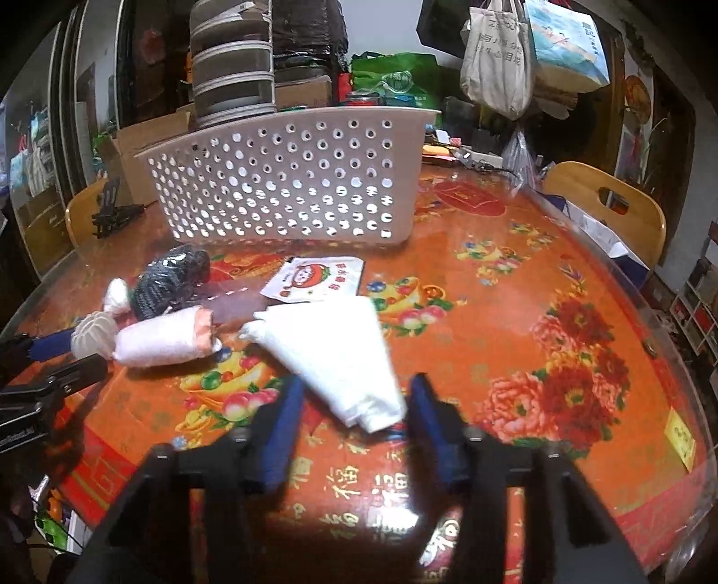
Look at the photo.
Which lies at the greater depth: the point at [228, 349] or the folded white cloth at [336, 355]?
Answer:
point at [228, 349]
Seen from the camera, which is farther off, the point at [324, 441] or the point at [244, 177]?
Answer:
point at [244, 177]
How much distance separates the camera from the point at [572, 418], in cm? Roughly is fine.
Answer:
11
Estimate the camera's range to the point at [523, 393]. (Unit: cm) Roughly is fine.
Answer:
13
